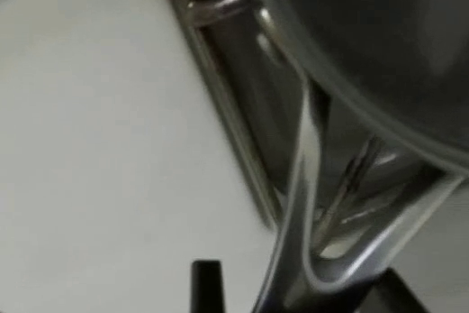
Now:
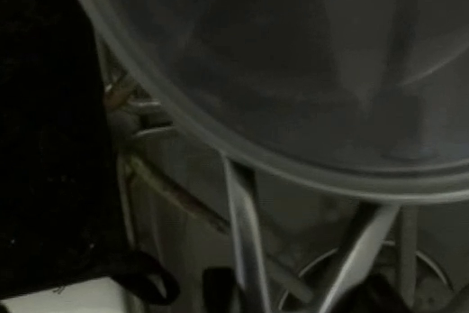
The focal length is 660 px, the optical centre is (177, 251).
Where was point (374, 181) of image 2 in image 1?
moved
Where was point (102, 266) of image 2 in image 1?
out of view
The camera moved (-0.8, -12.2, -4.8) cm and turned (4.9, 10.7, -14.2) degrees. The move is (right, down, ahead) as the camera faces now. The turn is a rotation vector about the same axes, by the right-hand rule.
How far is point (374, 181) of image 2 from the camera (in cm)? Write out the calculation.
In image 1: it moved, so can't triangulate
Estimated depth ≈ 16.3 cm
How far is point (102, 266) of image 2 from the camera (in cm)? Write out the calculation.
In image 1: out of view, so can't triangulate
Estimated depth ≈ 27.1 cm
